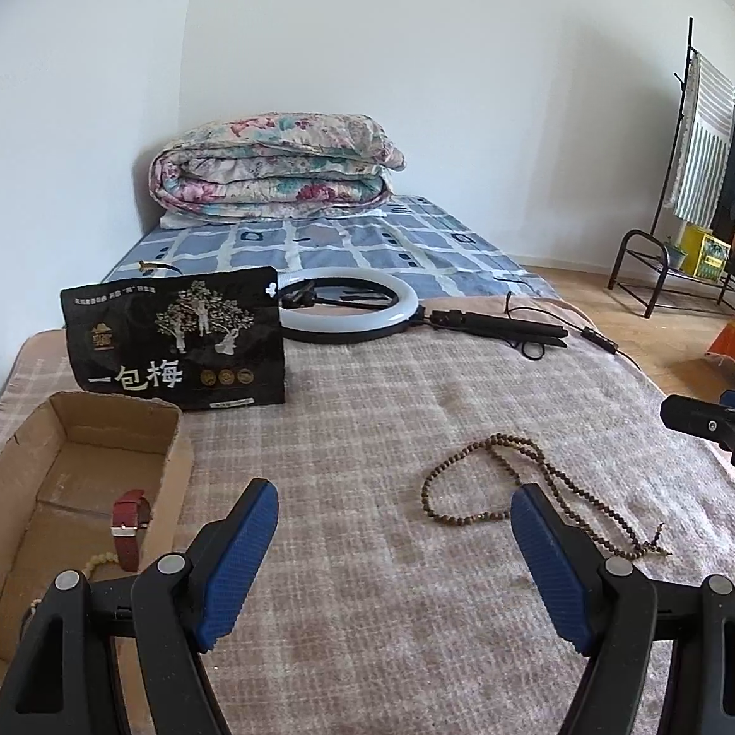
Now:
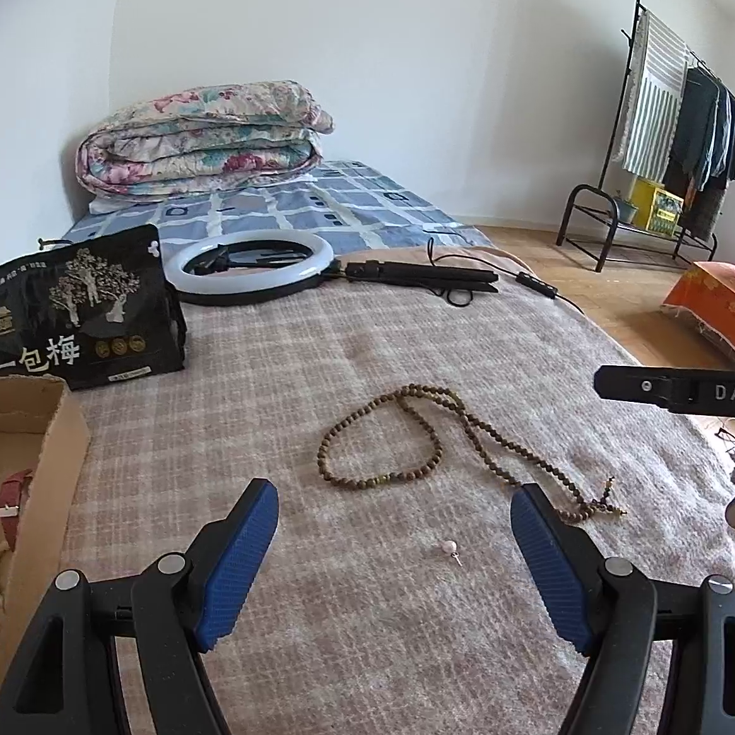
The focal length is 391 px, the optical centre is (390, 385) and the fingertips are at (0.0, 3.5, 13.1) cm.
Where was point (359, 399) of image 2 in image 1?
[453, 444]
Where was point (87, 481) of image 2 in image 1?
[193, 503]
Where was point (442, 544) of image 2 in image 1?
[526, 574]
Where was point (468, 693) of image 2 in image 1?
[541, 697]
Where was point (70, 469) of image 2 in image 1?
[179, 492]
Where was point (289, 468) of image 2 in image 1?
[396, 504]
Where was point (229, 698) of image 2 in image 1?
[343, 703]
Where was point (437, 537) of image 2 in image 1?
[522, 569]
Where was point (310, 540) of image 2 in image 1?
[417, 568]
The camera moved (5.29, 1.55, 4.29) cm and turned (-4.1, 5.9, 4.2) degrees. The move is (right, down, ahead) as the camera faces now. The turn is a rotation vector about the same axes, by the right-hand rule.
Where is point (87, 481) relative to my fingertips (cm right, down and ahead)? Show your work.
Match in image 1: (193, 503)
Lens distortion: too large to triangulate
Depth ≈ 23.0 cm
Right of the camera ≈ -23.8 cm
Down from the camera ≈ 7.6 cm
Offset = (right, down, depth) - fingertips = (-23.8, 7.6, 23.0) - (0.0, 3.5, 13.1) = (-23.8, 4.1, 9.9) cm
Would the fingertips close on that exact spot? no
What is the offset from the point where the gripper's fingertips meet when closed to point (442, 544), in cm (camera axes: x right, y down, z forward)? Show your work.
Match in image 1: (526, 574)
Lens distortion: too large to triangulate
Depth ≈ 24.2 cm
Right of the camera ≈ 3.5 cm
Down from the camera ≈ 10.6 cm
Offset = (right, down, depth) - fingertips = (3.5, 10.6, 24.2) - (0.0, 3.5, 13.1) = (3.5, 7.1, 11.1) cm
Would the fingertips close on that exact spot? no
